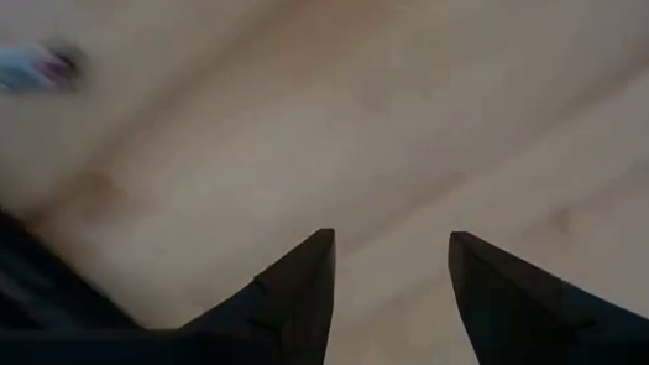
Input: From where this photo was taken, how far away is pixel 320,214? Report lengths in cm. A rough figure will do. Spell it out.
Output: twenty-four centimetres
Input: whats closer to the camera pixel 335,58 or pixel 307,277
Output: pixel 307,277
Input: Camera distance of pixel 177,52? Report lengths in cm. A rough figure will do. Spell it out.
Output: twenty-one centimetres
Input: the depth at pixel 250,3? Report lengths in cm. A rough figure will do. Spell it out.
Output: twenty centimetres
